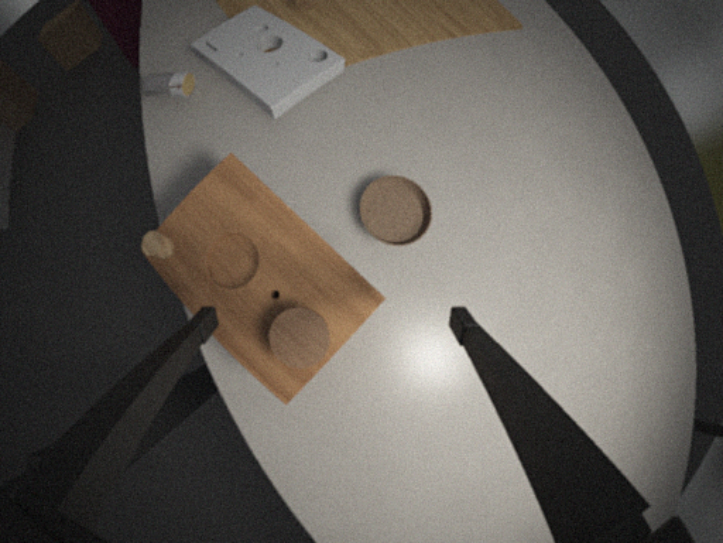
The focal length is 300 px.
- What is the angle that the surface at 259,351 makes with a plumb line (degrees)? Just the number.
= 90
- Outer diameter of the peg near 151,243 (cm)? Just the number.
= 1.5
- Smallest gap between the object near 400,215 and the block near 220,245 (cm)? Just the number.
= 3.4
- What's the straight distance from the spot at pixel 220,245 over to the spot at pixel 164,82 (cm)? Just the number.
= 19.5
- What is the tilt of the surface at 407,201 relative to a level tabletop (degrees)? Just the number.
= 1
